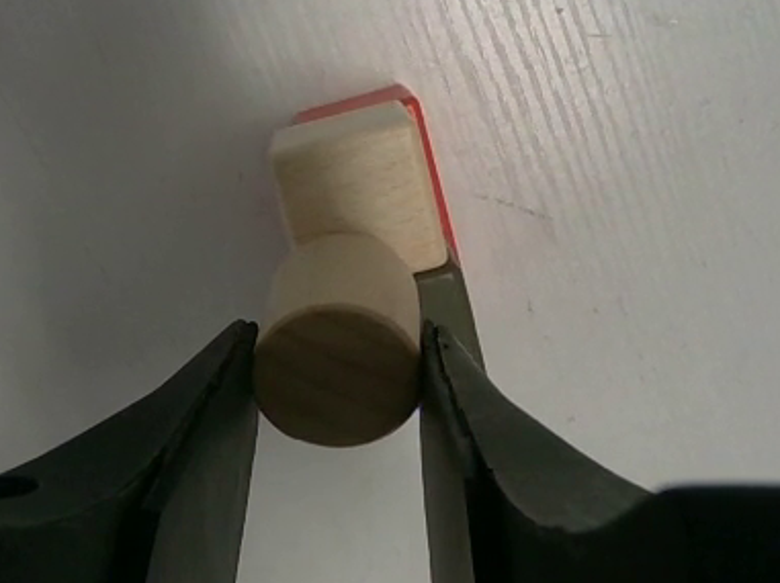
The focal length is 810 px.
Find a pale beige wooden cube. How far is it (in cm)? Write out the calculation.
Location: (349, 168)
Opposite edges: (286, 215), (429, 180)
Span in the image = sqrt((429 - 286)**2 + (215 - 180)**2) = 147 px
Real span ~ 2.8 cm
Depth = focal length * real span / span in the image = 810 * 2.8 / 147 = 15.4 cm
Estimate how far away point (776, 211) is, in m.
0.223
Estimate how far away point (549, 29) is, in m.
0.203
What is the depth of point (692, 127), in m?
0.214
